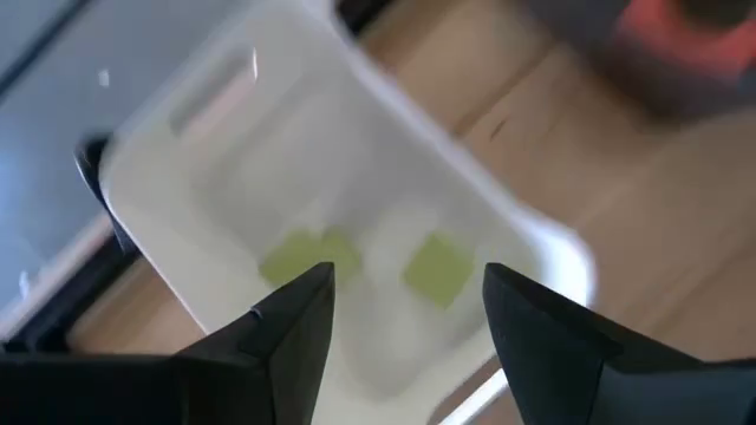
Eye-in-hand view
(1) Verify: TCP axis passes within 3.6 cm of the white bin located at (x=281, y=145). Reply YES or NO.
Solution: NO
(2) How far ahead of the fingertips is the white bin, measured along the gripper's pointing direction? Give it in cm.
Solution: 15.0
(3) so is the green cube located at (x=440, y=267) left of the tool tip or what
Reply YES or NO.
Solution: NO
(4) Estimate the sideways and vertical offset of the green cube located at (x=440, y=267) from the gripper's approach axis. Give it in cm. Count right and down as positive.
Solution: (2.0, 3.8)
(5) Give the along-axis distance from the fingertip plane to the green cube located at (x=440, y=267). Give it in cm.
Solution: 8.2
